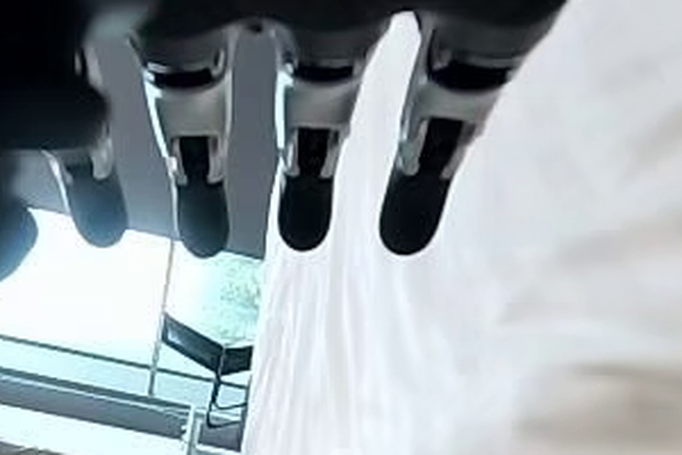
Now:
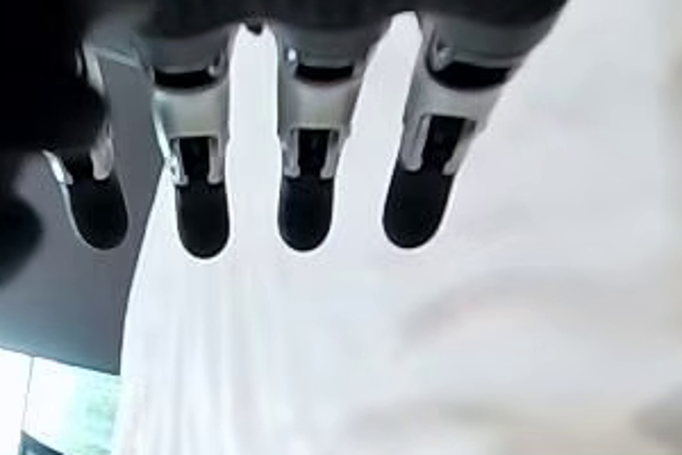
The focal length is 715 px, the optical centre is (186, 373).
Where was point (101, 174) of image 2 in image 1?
on the gripper
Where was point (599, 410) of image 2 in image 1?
out of view
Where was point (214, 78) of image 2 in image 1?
on the gripper
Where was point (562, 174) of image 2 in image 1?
out of view
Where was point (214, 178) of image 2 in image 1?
on the gripper
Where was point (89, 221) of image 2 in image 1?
on the gripper
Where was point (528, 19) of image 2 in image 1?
on the gripper
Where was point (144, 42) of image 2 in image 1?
on the gripper
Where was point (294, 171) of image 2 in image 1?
on the gripper
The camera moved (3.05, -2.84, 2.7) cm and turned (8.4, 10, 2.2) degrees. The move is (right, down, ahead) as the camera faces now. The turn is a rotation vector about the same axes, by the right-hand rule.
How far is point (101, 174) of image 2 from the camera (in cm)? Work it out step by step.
Match in image 1: it moves with the camera, so can't triangulate
Depth ≈ 15.6 cm
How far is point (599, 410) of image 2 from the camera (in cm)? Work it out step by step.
Match in image 1: out of view, so can't triangulate
Depth ≈ 18.2 cm
